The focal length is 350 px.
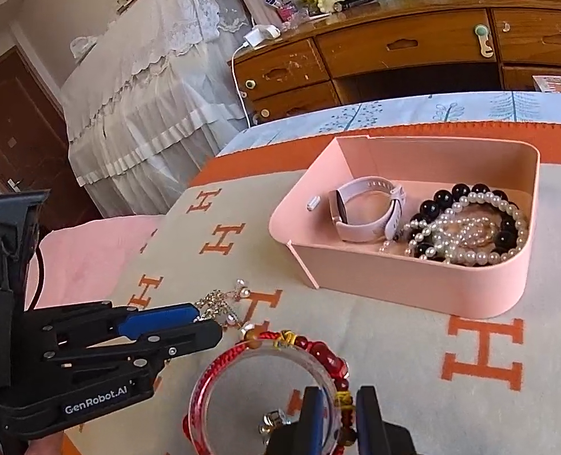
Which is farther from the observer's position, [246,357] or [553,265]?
[553,265]

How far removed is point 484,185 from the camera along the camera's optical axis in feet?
0.75

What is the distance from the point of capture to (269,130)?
0.56 m

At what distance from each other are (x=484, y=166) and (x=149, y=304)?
34.3 cm

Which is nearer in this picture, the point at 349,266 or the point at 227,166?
the point at 349,266

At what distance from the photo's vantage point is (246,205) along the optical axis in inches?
15.68

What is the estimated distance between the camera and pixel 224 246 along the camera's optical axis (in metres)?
0.36

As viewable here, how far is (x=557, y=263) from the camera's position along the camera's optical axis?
17.0 centimetres

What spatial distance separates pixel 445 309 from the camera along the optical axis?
0.18 m

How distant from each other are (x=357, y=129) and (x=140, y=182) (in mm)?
1517

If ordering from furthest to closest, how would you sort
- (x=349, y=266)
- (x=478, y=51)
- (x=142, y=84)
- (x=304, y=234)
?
(x=142, y=84) → (x=478, y=51) → (x=304, y=234) → (x=349, y=266)

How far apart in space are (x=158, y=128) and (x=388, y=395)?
4.789 ft

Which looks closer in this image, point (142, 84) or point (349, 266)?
point (349, 266)

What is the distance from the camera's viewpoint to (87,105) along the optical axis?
1741 millimetres

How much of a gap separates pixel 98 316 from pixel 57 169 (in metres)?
3.32

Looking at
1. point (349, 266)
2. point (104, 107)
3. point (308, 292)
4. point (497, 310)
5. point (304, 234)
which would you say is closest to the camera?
point (497, 310)

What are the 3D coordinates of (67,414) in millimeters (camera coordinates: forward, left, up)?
(118, 99, -74)

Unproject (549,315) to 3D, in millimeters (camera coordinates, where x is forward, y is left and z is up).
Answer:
(150, -151, -43)

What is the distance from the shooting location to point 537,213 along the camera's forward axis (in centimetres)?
20.5

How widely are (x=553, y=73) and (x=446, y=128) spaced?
63.7cm

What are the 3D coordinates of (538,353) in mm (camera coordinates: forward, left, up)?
(139, -136, -61)

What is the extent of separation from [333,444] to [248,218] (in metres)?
0.29

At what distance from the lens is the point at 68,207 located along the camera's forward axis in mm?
2853
